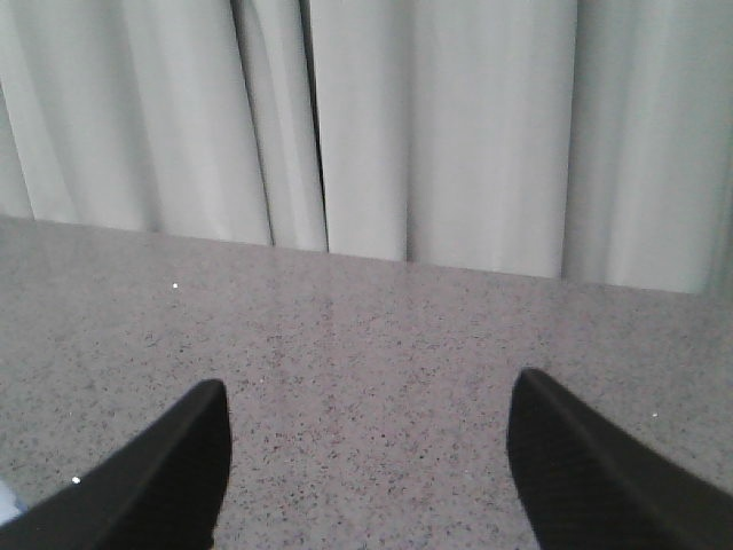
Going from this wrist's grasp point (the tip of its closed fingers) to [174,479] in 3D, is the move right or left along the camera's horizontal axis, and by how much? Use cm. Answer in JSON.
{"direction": "left", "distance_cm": 3.0}

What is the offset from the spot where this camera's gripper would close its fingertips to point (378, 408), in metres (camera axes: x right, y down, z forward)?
(0.005, 0.075, 0.294)

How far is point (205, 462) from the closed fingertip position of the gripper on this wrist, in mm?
36

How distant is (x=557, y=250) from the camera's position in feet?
1.890

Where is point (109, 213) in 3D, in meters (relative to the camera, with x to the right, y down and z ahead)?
(-0.343, -0.065, 0.741)

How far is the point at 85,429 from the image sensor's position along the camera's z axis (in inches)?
15.75

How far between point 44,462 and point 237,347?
0.535 ft

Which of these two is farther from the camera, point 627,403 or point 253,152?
point 253,152

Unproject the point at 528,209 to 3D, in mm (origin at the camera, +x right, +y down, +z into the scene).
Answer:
(159, -54, 566)

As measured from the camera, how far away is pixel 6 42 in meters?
0.663

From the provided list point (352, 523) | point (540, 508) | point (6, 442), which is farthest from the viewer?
point (6, 442)

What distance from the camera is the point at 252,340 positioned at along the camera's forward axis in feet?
1.629

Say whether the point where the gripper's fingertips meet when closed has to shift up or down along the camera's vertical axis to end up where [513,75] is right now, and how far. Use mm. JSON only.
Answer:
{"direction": "up", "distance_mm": 205}

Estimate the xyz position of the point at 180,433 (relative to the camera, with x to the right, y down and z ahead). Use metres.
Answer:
(-0.030, 0.027, 0.090)

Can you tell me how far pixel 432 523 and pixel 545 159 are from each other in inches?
14.00

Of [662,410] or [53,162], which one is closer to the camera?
[662,410]

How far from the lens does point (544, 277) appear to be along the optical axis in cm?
59.0

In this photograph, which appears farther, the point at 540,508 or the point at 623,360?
the point at 623,360

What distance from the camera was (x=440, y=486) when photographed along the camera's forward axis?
34.5 cm

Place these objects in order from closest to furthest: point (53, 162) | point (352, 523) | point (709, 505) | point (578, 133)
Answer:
point (709, 505), point (352, 523), point (578, 133), point (53, 162)

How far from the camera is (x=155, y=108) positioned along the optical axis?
26.91 inches

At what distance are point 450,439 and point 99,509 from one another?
0.334 meters

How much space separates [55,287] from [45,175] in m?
0.218

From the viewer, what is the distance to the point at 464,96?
0.558 m

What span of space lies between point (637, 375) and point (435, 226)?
0.867ft

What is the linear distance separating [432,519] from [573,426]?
26.5 centimetres

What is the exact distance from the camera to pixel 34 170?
2.430 ft
